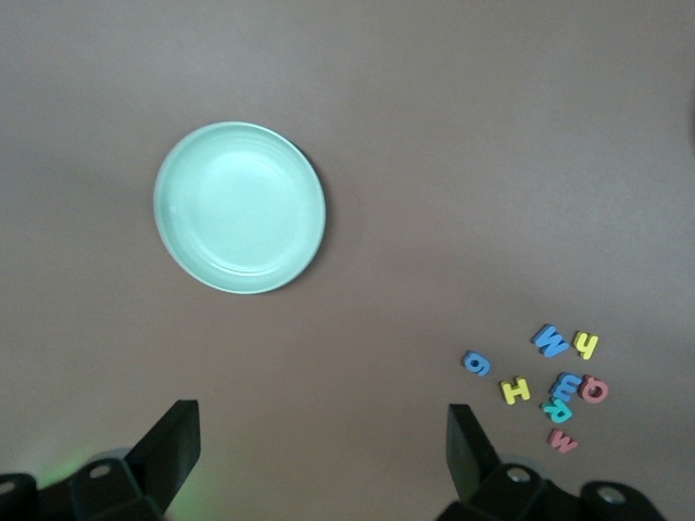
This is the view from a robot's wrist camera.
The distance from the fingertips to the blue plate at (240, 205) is 388 mm.
